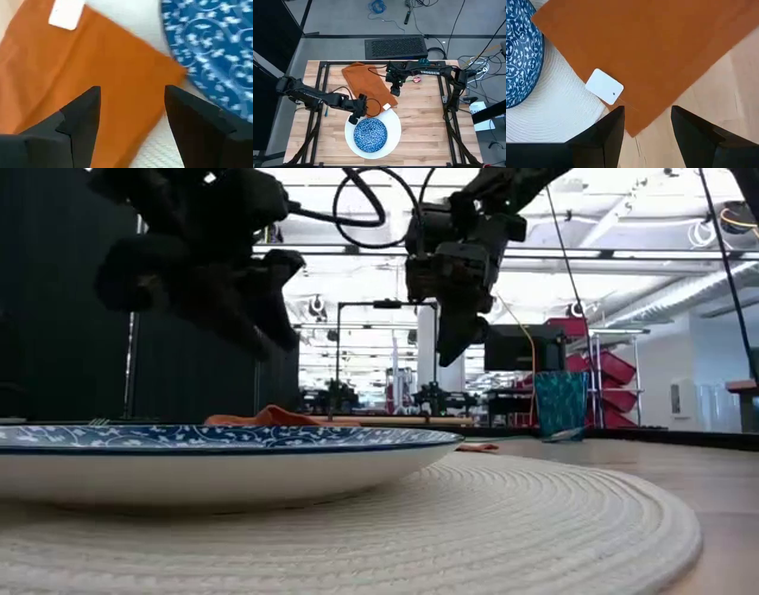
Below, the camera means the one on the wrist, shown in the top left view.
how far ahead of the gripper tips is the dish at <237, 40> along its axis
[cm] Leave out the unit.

6.0

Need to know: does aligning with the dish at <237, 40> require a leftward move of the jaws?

No.

